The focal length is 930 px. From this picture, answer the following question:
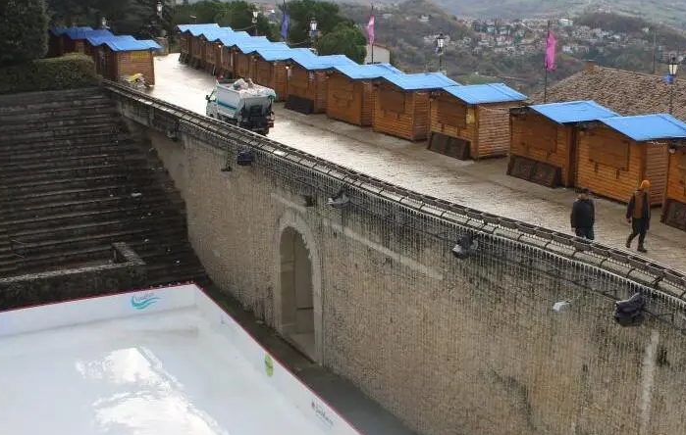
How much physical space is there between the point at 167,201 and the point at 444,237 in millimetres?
13169

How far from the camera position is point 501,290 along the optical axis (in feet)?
47.2

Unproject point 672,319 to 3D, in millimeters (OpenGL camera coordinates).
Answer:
(4010, -1247, -10992)

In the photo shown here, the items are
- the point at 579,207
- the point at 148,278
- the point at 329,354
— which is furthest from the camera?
the point at 148,278

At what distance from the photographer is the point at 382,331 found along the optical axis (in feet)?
58.7

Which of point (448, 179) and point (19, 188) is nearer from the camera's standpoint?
point (448, 179)

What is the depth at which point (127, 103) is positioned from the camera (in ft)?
94.1

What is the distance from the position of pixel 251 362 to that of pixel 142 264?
19.1ft

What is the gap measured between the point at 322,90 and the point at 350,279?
11.9m

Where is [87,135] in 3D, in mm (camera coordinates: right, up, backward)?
(-7490, 2406, -28601)

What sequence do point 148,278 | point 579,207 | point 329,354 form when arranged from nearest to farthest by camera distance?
point 579,207 < point 329,354 < point 148,278

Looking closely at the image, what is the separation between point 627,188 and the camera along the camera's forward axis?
17645 mm

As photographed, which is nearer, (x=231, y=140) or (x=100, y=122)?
(x=231, y=140)

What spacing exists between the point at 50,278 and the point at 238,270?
4.43 metres

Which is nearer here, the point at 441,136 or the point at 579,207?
the point at 579,207

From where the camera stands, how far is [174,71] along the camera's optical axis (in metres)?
39.6

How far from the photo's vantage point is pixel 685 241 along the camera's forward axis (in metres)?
15.3

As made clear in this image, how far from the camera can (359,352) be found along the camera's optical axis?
18.8 metres

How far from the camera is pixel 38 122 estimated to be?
1134 inches

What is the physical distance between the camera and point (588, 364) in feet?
41.5

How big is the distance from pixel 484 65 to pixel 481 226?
153 ft

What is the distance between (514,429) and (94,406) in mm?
7581

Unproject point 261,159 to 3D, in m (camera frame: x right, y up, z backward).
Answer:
(-1.82, 1.32, -21.47)
